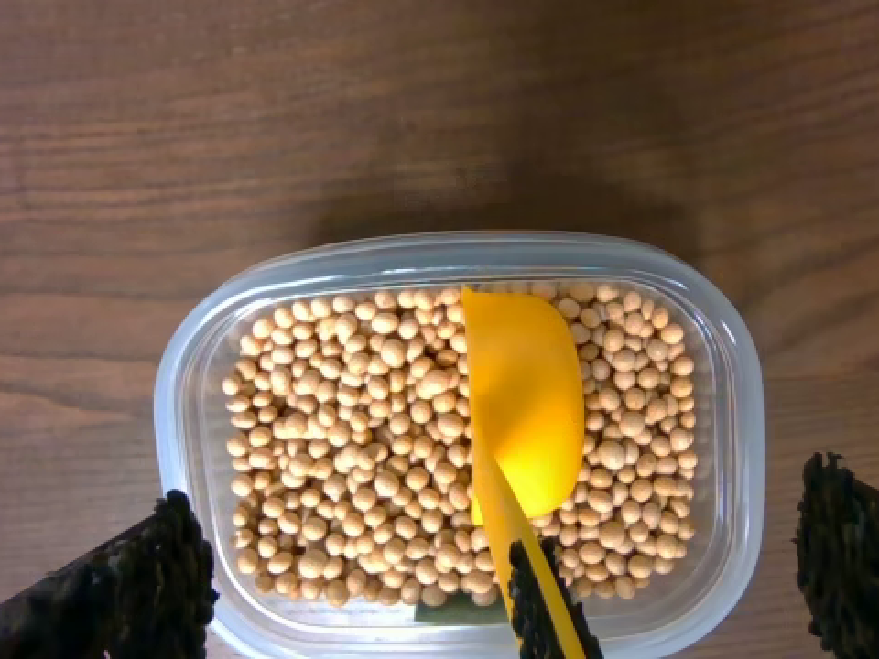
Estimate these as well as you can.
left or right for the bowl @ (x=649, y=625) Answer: right
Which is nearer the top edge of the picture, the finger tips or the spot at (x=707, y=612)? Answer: the finger tips
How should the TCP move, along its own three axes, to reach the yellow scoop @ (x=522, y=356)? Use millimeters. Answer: right: 10 / up: 2 / forward: 61
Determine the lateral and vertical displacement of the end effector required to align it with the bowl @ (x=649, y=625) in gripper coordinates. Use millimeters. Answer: right: 46 / down: 74
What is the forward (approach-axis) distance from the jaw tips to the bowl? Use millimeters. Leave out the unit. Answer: 45
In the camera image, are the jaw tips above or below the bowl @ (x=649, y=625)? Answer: above
